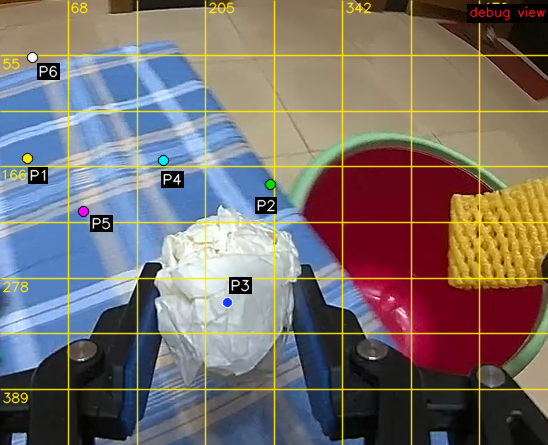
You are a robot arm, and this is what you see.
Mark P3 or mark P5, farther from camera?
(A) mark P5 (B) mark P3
(A)
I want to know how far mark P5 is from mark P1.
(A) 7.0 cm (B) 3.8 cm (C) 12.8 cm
(A)
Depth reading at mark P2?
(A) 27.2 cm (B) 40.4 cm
(A)
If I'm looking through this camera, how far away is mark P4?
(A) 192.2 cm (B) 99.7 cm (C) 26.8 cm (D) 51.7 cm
(C)
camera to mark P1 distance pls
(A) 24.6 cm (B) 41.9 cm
(A)
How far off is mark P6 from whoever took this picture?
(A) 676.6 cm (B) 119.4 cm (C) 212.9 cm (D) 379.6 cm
(B)
